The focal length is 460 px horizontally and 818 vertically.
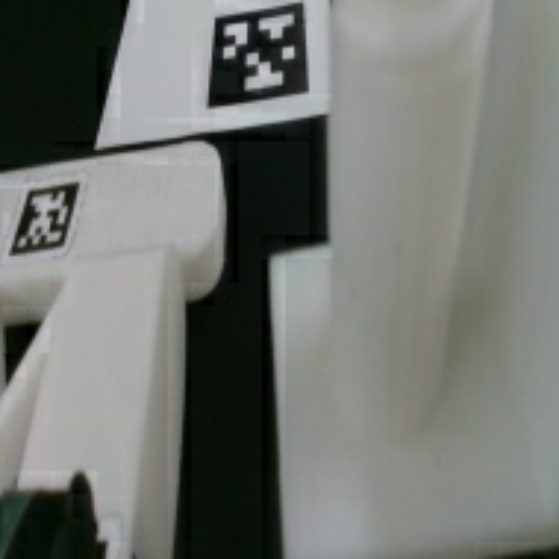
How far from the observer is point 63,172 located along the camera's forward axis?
17.1cm

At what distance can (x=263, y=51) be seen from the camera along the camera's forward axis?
23.0cm

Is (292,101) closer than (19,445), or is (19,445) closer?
(19,445)

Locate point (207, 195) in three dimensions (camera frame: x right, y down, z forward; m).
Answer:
(-0.025, -0.016, 0.158)

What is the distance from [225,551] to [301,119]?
0.114 m

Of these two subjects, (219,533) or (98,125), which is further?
(98,125)

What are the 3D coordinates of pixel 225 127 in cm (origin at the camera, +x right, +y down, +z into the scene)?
(-2.4, -3.8, 20.7)

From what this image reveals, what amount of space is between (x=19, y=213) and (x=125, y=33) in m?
0.107

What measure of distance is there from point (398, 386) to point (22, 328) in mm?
143

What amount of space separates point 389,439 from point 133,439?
70 mm

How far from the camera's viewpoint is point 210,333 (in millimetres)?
159

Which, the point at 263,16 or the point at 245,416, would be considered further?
the point at 263,16

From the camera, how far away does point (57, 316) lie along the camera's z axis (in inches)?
5.14

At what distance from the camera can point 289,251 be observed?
17.2 cm

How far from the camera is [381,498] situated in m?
0.062

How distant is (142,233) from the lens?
6.02 inches

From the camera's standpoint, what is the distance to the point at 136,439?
11.2cm
